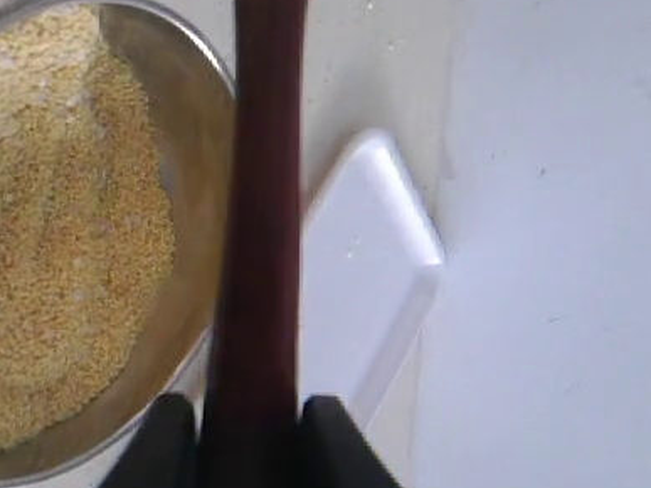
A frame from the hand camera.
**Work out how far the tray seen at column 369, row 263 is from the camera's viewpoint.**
~50.4 centimetres

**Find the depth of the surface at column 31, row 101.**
~22.3 centimetres

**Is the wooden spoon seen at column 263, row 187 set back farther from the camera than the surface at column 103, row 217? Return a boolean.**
False

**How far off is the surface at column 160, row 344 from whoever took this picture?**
~27.5 centimetres

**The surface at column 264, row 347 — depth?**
~10.5 centimetres

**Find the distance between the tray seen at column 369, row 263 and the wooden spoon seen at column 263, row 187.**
~40.1 centimetres

